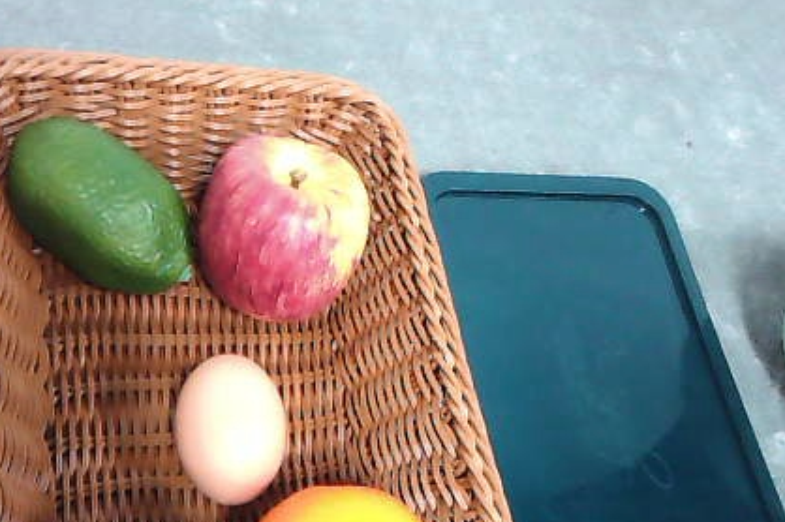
In the wrist camera image, does the basket at x=62, y=370 need to be moved right or left to be at the egg? -> right
Considering only width, is the egg narrow enough to pass between fingers opened to 10 cm? -> yes
